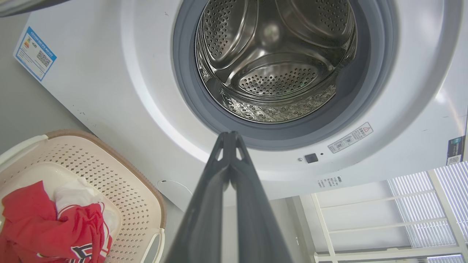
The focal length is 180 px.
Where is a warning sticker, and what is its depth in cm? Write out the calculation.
Pixel: (364, 130)
Opposite edges: (331, 150), (370, 126)
Size in pixels = sqrt((370 - 331)^2 + (150 - 126)^2) = 46 px
Real size ≈ 8.1 cm
Depth = focal length * real size / size in pixels = 180 * 8.1 / 46 = 31.7 cm
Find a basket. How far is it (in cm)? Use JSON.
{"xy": [65, 154], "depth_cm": 36.2}
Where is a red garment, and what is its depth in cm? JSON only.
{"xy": [41, 238], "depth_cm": 25.8}
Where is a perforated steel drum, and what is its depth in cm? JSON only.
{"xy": [275, 46], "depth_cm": 62.6}
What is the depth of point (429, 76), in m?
0.24
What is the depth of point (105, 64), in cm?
32.3
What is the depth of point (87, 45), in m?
0.31
